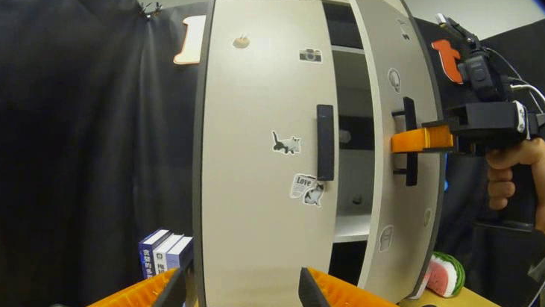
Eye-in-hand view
Q1. the tall grey double-door shoe cabinet at x=261, y=149 or point x=156, y=97 nearer to camera
Tell me briefly.
A1. The tall grey double-door shoe cabinet at x=261, y=149, I think.

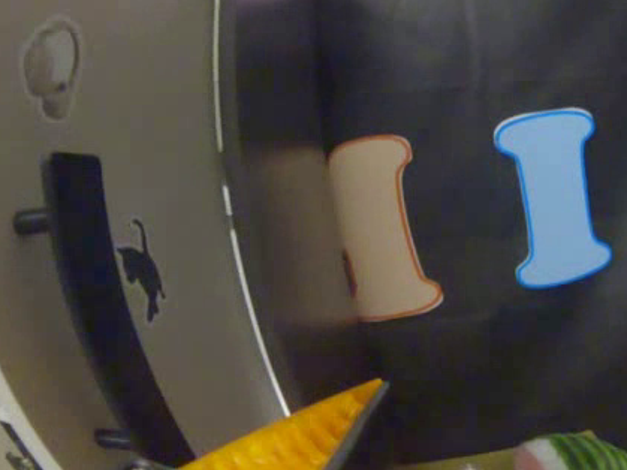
Q2. point x=259, y=460 or point x=509, y=439 nearer to camera
Tell me briefly.
A2. Point x=259, y=460, I think.

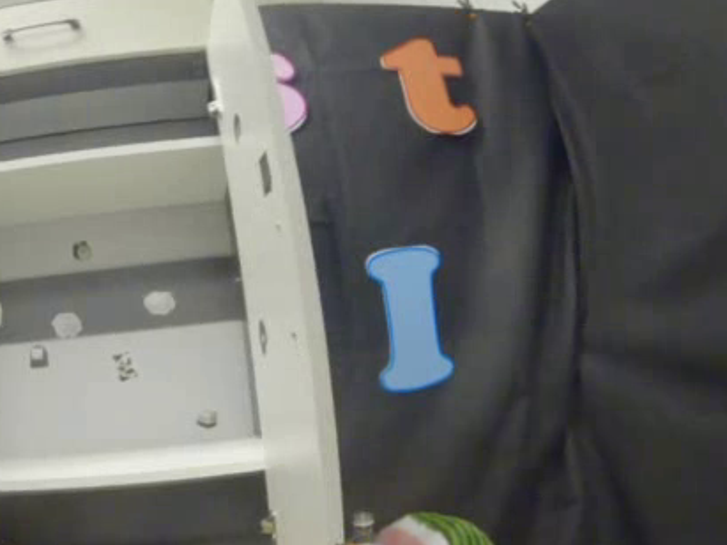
Q3. point x=591, y=383 or point x=4, y=390 nearer to camera
Tell me briefly.
A3. Point x=4, y=390, I think.

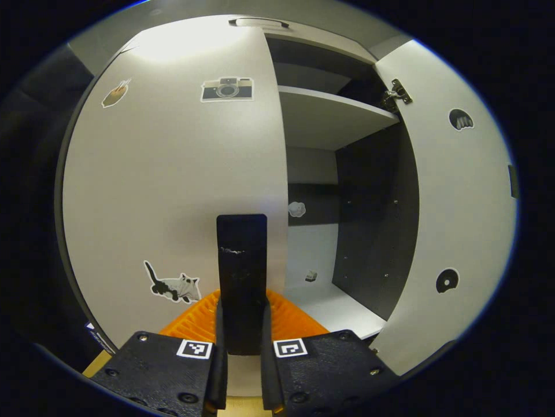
Q4. the shelf at x=329, y=113 or point x=235, y=339 nearer to camera
Tell me briefly.
A4. Point x=235, y=339, I think.

